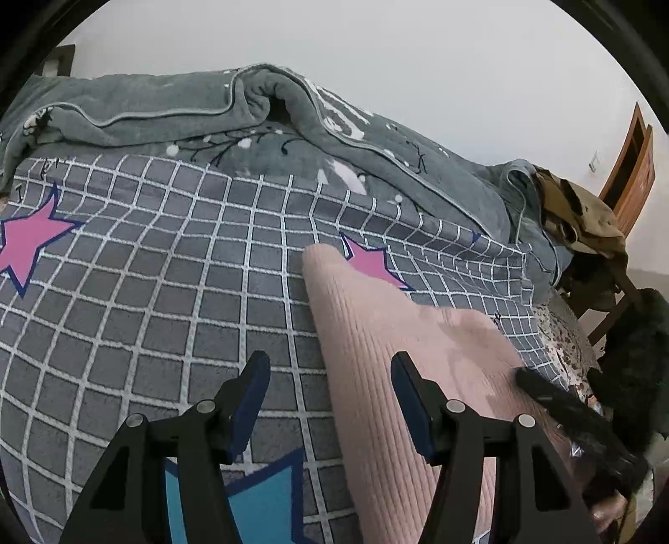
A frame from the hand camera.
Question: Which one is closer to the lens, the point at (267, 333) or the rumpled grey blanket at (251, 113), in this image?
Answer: point at (267, 333)

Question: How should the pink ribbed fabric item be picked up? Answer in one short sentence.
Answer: Pinch a fold of it gently and lift slowly so the knit doesn't snag or stretch.

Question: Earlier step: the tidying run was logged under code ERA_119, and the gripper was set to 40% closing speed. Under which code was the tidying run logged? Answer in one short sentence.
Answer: The tidying run was logged under code ERA_119.

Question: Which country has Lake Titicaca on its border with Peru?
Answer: Bolivia

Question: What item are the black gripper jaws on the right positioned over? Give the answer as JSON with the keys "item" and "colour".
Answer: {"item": "ribbed fabric", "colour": "pink"}

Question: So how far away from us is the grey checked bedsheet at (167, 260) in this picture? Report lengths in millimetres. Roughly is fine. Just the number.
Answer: 223

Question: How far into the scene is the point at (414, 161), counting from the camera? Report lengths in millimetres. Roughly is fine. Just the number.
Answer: 435

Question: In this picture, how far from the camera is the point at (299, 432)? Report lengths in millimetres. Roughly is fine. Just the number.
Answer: 159

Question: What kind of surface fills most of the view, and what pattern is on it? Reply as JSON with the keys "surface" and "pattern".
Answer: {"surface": "bed", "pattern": "white grid lines on grey with stars"}

